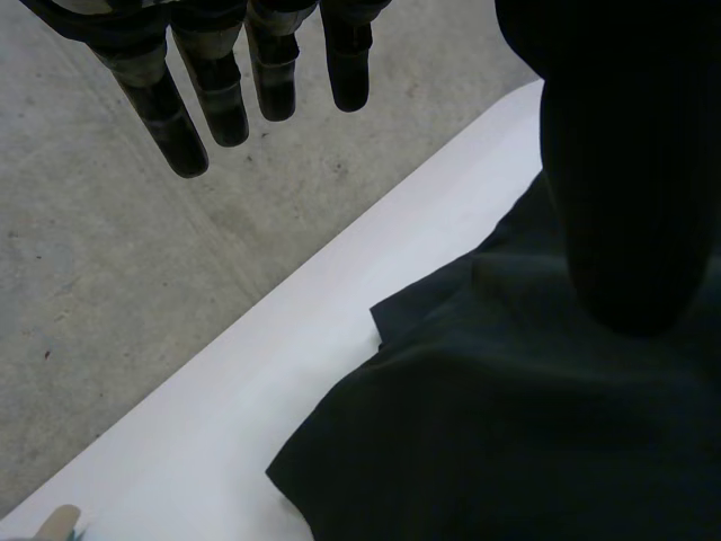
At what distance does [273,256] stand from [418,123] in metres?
0.346

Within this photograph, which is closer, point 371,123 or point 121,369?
point 121,369

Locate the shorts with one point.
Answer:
[507, 427]

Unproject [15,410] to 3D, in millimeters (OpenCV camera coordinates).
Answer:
(-336, 132, 425)

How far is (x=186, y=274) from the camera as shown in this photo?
0.519m

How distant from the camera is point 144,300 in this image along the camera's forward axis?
0.492 m

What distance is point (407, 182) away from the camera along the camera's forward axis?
2.223 feet

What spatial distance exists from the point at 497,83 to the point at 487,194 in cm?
53.6

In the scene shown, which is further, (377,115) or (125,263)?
(377,115)

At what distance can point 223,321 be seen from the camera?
543mm

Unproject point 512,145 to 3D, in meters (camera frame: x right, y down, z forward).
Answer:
(0.181, -0.155, 0.532)

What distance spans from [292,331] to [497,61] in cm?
73.0

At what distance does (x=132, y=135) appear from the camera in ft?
1.600

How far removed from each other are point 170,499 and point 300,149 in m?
0.458

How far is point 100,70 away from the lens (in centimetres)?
47.1

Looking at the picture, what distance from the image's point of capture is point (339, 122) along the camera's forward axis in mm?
647

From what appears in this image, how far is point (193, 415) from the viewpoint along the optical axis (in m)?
0.372

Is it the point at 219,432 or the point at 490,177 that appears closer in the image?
the point at 219,432
